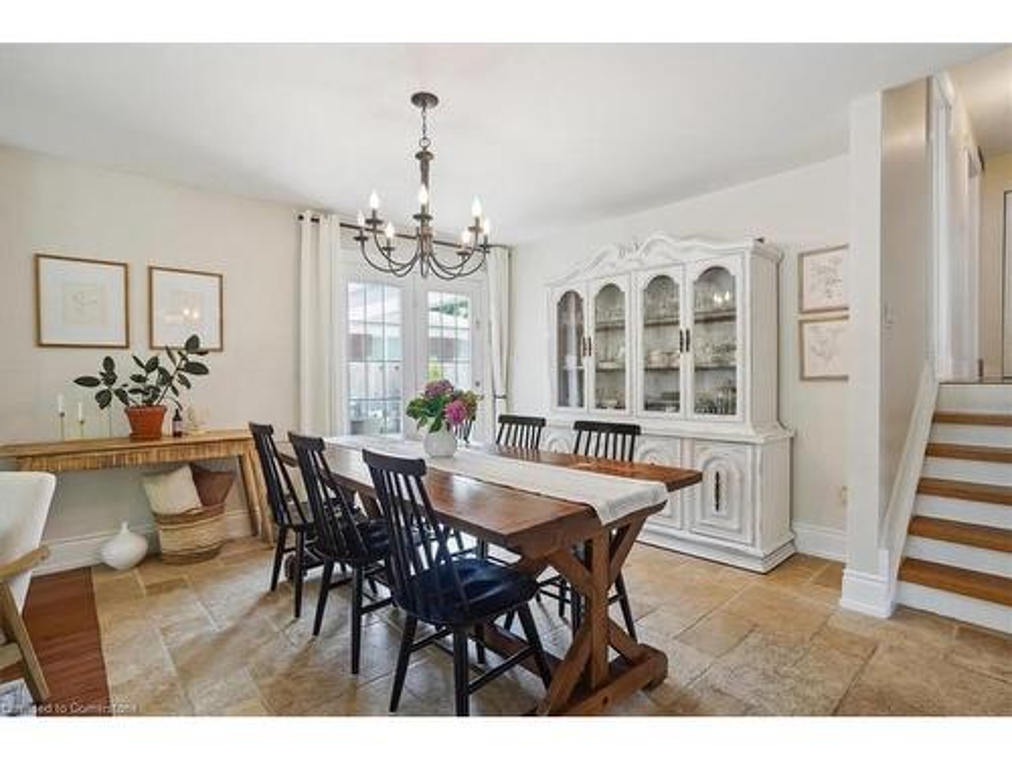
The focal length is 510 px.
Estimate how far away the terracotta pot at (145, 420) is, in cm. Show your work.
Endpoints: (125, 412), (166, 412)
True span: about 25.6 cm
Span in the image = 166 - 125 = 41 px
Depth = focal length * true span / span in the image = 510 * 25.6 / 41 = 318.4 cm
